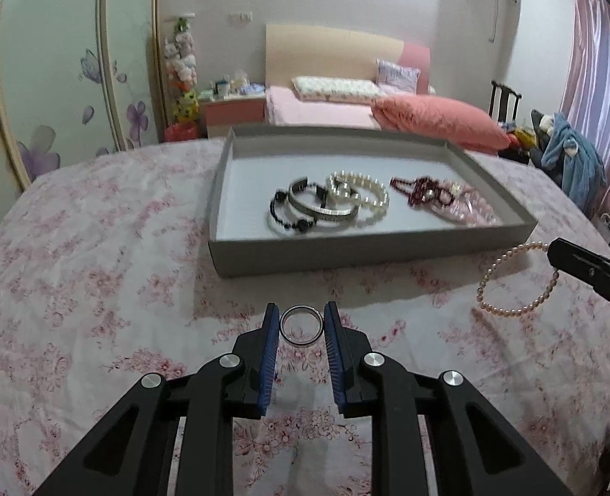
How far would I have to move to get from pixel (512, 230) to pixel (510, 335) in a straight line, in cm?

Approximately 10.5 centimeters.

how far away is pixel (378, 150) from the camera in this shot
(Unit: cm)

Its depth is about 32.9 centimeters.

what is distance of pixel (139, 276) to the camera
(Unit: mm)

It's 167 millimeters away.

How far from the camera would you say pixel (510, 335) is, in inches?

Close to 5.8 inches.

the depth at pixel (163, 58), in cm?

Looks like 134.6 centimeters.

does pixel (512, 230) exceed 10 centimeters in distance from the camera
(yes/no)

Yes.

